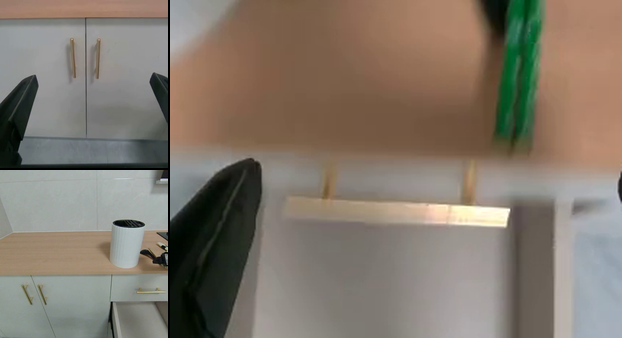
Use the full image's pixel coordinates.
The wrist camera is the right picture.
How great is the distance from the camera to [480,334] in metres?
0.587

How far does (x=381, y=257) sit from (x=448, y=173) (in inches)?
16.27

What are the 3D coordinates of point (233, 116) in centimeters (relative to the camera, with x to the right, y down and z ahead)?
(-7.1, -2.3, 21.0)

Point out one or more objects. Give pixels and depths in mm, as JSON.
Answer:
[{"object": "chopsticks", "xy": [523, 58], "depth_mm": 212}]

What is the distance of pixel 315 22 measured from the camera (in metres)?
0.221

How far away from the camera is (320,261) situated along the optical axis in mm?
609

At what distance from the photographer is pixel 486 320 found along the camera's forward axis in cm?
59.1

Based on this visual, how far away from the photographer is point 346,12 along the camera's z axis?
223mm

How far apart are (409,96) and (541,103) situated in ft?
0.199

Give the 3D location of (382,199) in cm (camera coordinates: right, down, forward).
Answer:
(-0.9, 2.1, 32.6)

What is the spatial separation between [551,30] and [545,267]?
0.303 m

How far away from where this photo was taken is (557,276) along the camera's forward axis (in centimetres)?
44.3

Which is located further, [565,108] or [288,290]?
[288,290]

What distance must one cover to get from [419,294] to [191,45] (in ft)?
1.508

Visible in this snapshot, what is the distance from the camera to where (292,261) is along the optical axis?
60.2 cm

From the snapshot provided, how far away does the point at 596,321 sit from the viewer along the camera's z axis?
3.035 ft

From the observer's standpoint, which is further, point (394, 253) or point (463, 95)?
point (394, 253)
